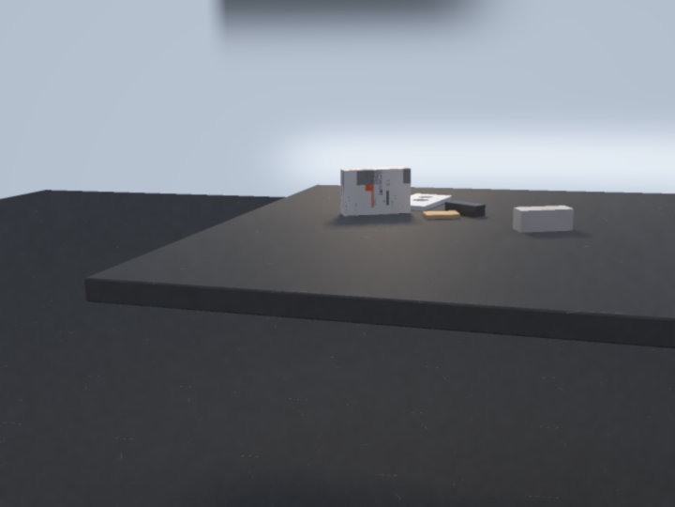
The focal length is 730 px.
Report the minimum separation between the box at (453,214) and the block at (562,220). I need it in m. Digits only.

0.115

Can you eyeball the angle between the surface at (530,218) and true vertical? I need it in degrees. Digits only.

0

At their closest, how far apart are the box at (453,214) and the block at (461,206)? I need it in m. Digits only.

0.005

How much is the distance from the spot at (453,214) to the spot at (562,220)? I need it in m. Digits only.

0.190

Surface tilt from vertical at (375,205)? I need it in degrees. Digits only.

0

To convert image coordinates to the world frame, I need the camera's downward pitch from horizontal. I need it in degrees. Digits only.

13

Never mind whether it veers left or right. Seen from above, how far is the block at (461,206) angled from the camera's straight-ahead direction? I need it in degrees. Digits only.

41

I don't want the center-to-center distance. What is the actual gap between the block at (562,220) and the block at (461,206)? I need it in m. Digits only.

0.110

